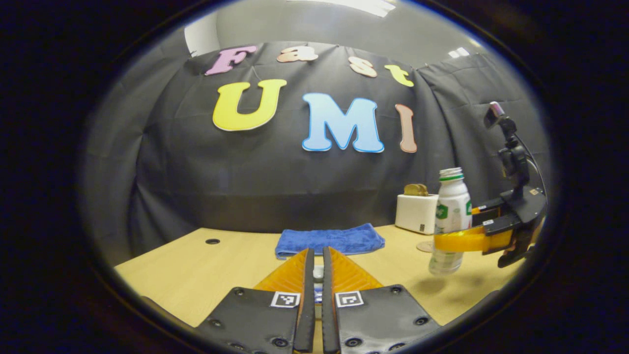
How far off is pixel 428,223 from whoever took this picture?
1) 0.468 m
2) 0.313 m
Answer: 1)
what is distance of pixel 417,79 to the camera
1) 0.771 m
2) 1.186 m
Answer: 1)
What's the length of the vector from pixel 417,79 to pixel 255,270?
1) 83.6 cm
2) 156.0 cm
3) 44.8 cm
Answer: 2)
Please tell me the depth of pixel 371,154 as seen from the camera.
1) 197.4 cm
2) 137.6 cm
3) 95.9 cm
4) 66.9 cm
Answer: 4)
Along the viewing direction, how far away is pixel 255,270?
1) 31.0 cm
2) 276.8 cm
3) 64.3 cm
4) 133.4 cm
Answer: 1)
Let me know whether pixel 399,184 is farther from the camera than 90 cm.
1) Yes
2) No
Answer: 2)
